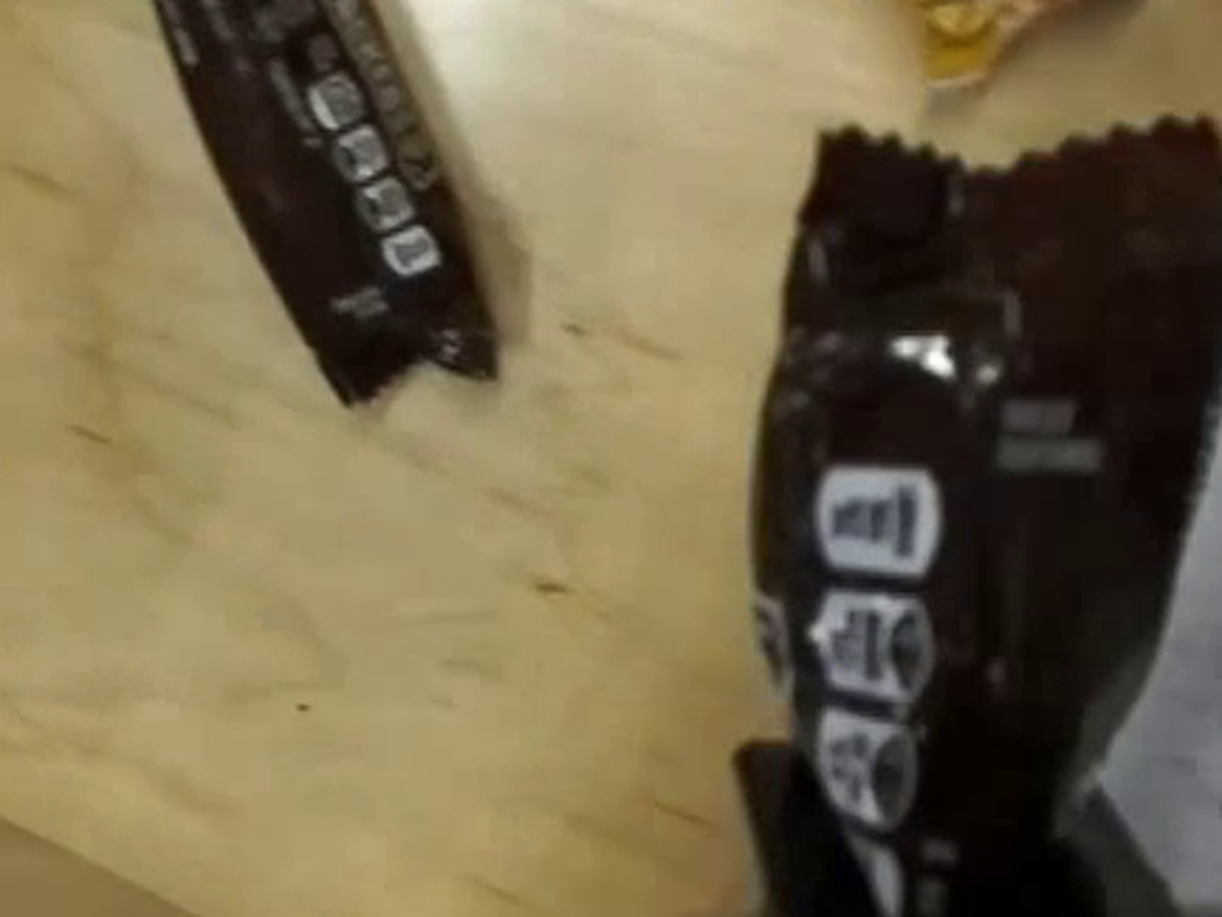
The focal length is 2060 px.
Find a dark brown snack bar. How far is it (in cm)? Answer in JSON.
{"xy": [337, 176], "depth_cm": 31.9}
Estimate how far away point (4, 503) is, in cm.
38.5
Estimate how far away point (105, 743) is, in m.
0.405
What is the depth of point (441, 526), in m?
0.372
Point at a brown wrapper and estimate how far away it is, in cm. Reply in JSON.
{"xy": [1003, 373], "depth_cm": 12.6}
